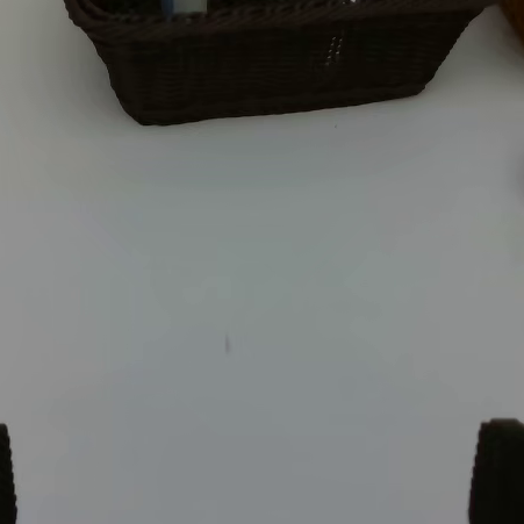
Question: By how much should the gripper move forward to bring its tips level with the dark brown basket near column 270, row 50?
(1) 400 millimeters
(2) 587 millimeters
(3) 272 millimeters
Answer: 1

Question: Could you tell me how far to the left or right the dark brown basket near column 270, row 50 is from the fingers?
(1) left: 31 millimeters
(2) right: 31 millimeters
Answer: 2

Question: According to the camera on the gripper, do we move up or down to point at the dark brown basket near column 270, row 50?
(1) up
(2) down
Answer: 1

